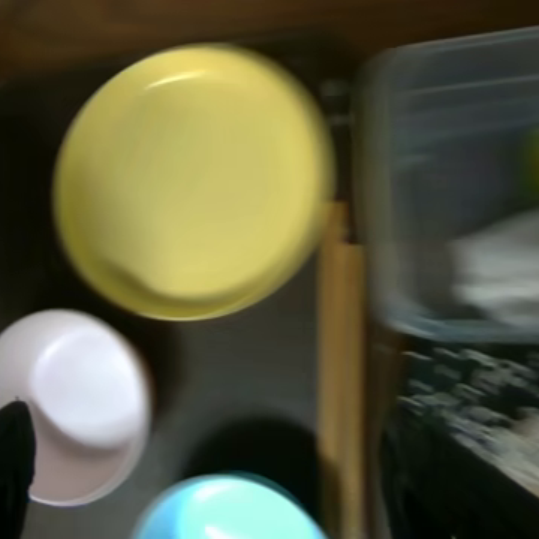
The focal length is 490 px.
Operator: How far into the scene is the light blue dish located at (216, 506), counting from the camera? A rough figure will do.
Robot: Roughly 0.31 meters.
Operator: What's the left-right separation from the fingertips to the light blue dish? A rough figure will do.
Robot: 0.01 meters to the right.
